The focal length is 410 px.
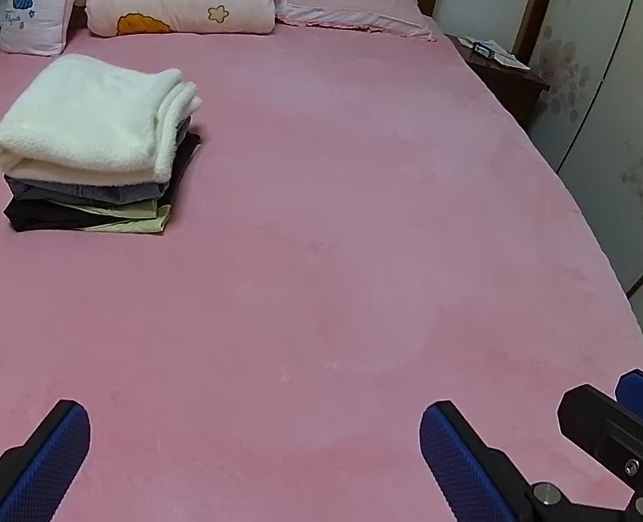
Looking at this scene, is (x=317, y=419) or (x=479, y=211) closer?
(x=317, y=419)

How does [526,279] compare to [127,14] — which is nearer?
[526,279]

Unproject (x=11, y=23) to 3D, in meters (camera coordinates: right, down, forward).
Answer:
(-0.986, -0.849, 0.933)

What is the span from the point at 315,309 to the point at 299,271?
6.2 centimetres

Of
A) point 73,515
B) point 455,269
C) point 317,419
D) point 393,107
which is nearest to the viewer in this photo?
point 73,515

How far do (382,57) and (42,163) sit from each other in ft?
3.50

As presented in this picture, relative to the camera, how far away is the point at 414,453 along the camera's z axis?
39.3cm

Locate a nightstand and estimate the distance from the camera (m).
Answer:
[506, 73], 1.580 m

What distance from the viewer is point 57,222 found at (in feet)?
1.72

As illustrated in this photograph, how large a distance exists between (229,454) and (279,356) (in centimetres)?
12.4

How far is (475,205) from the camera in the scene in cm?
74.3

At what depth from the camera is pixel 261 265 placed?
53.3 centimetres

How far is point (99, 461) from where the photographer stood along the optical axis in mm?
322

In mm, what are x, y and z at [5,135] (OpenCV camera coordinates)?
(-400, -176, 407)

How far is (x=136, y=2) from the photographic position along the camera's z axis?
3.347 ft

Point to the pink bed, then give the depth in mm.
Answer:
(286,306), 492 mm

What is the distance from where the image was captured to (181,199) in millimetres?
608

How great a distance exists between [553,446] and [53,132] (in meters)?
0.76

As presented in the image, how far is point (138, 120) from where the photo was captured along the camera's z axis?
49.9cm
